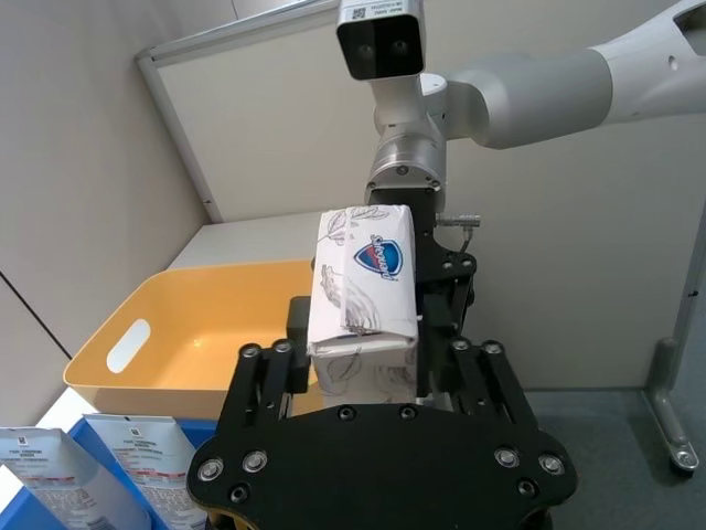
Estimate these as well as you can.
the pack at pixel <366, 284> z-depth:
162 millimeters.
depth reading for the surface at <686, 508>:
832 millimeters.
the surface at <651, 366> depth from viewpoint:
963 millimeters.
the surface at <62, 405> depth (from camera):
528 millimeters.
